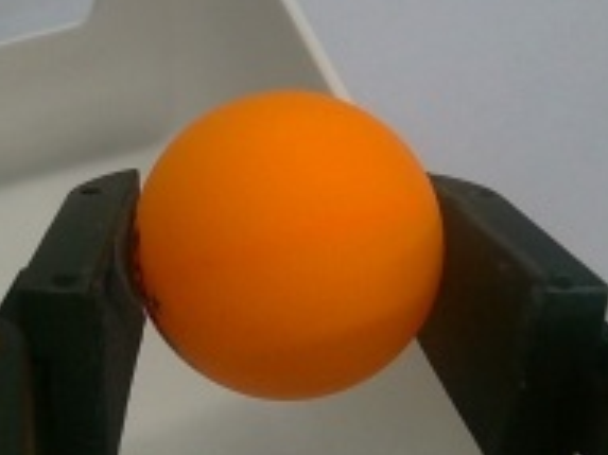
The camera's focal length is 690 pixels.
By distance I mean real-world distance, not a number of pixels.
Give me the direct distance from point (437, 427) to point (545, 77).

Around 19 centimeters, point to point.

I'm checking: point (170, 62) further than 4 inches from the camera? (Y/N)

Y

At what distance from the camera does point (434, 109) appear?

Estimated at 27 centimeters.

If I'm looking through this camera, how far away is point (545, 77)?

The camera is 29 centimeters from point (545, 77).

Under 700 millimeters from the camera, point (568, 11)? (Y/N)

Y

